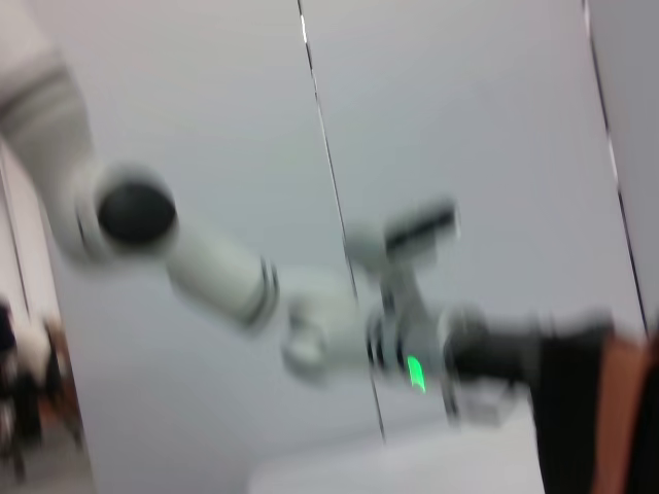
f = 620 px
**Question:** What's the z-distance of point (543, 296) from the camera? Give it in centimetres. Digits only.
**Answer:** 89.0

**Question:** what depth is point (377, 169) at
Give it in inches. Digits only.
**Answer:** 33.9

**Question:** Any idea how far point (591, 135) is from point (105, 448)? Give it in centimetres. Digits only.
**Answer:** 79.5

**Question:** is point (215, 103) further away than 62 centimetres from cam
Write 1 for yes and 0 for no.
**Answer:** 1

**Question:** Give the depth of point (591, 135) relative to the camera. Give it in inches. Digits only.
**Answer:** 35.2

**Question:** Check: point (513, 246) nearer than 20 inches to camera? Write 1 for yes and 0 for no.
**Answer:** 0

